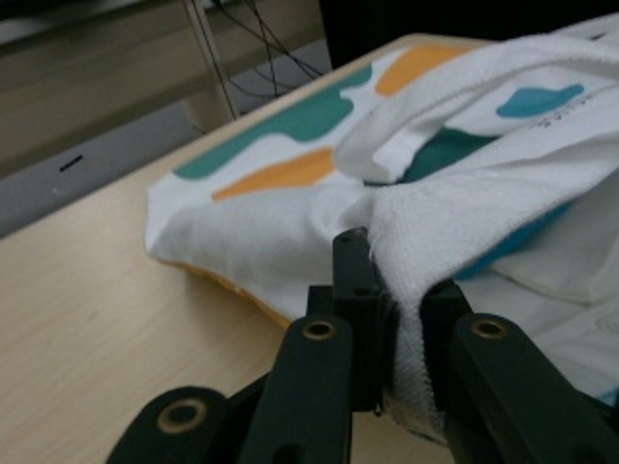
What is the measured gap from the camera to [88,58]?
4.730 feet

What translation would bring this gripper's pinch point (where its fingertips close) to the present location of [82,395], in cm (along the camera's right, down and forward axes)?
(-16.5, 9.8, 17.0)

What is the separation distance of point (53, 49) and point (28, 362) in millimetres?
1390

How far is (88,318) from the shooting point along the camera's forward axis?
13.37 inches

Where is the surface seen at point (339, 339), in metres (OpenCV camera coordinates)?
(0.005, 0.017, 0.068)

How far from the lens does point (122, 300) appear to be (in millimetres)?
349

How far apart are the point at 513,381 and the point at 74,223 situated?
1.605ft

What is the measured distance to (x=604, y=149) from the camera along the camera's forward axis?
0.126 metres

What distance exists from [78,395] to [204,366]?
0.270 feet

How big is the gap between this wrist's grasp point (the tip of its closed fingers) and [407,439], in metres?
0.147

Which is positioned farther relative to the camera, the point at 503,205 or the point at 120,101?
the point at 120,101

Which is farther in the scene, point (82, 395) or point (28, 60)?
point (28, 60)

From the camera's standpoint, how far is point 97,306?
34.9cm

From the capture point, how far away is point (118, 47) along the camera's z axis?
1.476m

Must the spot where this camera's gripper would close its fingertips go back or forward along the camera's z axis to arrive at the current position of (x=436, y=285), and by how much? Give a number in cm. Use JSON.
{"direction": "back", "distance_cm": 2.7}

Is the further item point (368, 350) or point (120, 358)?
point (120, 358)

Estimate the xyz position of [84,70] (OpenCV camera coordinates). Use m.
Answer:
(-0.740, -0.535, 1.447)

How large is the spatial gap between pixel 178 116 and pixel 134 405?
2.323m

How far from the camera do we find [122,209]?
0.465m

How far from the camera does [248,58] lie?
175.6 cm

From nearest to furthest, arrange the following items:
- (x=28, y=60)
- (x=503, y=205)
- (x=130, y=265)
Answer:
(x=503, y=205)
(x=130, y=265)
(x=28, y=60)

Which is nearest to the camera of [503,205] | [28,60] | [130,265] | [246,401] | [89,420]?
[246,401]

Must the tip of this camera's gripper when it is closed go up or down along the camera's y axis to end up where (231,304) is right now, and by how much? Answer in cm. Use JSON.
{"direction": "down", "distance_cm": 4.7}

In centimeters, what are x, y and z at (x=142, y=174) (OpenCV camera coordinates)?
(-19.8, -6.8, 51.9)

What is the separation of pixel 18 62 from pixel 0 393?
139.1cm

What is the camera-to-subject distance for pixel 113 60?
4.866 feet

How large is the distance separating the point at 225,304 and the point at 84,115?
145.2 cm
